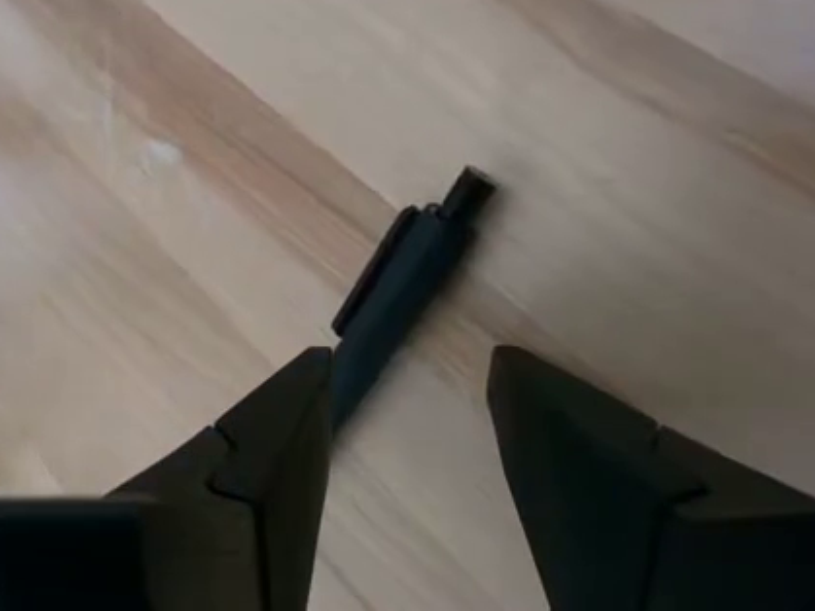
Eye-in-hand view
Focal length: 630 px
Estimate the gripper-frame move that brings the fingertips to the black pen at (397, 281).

Left: 0.3 centimetres; up: 1.5 centimetres; forward: 0.4 centimetres

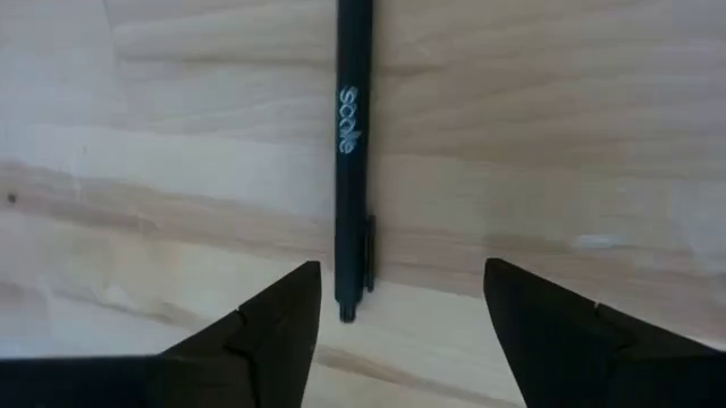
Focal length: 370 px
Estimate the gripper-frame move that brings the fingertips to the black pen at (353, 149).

Left: 1.4 centimetres; up: 3.3 centimetres; forward: 1.8 centimetres

